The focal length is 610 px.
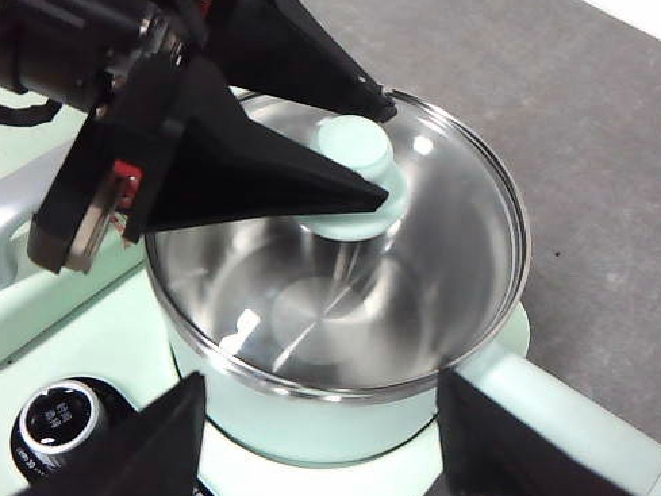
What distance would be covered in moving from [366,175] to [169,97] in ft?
0.256

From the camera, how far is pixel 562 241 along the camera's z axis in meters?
0.439

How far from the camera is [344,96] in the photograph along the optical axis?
248mm

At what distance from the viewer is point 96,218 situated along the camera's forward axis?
0.524 feet

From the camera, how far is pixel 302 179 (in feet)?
0.615

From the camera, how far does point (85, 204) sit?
0.159 meters

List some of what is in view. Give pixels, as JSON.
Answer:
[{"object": "lid", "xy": [418, 246]}]

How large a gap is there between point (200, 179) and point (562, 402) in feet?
0.541

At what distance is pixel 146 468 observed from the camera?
0.292 feet

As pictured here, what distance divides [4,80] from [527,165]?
394mm

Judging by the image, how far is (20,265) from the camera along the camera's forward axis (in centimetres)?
28.4

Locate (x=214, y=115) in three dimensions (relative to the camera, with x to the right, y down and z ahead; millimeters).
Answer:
(-32, -37, 168)

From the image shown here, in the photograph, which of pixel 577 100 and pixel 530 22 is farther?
pixel 530 22

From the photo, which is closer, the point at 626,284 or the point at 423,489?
the point at 423,489

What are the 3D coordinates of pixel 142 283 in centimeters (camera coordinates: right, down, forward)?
(-10.1, 1.9, 32.5)

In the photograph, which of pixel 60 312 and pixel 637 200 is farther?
pixel 637 200

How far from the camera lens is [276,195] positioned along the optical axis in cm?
19.0

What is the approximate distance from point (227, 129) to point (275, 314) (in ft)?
0.399
